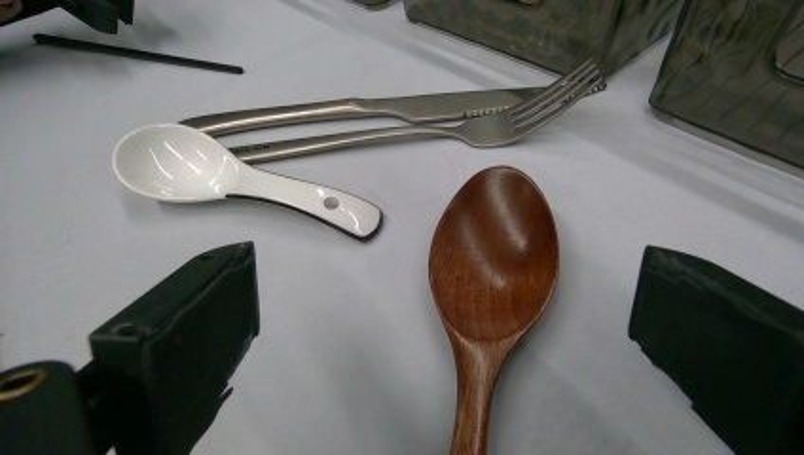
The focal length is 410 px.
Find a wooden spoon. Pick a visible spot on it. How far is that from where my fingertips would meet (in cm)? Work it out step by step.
Where the fingertips would meet: pixel (434, 251), depth ≈ 11.2 cm
Wooden spoon: pixel (493, 256), depth ≈ 13.5 cm
Ahead = object depth - fingertip depth = 13.5 - 11.2 = 2.3 cm
Right of the fingertips ≈ 2.1 cm
Down from the fingertips ≈ 0.3 cm
Distance = √(ahead² + right² + down²) = √(2.3² + 2.1² + 0.3²) = 3.1 cm
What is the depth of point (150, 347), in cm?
5.3
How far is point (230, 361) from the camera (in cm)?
7.2
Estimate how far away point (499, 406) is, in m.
0.116
